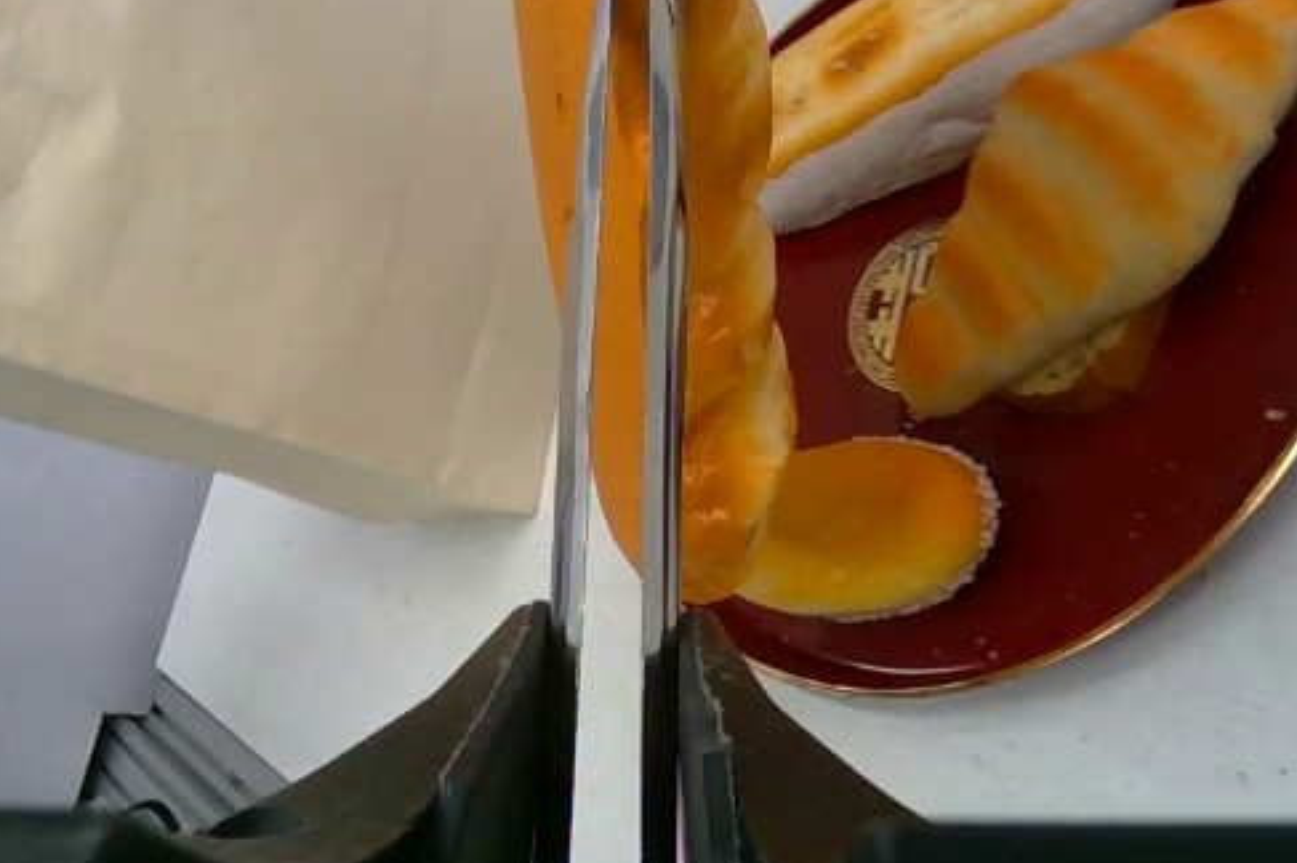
**Turn the photo upside down with a half-turn. Is the gold emblem then to the left or right of the bun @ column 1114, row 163?**
right

**Facing the camera, which way do I nudge the bun so it gets nearer the gold emblem, my right or left?**
right

**Moving straight at a fixed speed, which of the gold emblem or the bun would take the camera more seconds to touch?**
the gold emblem

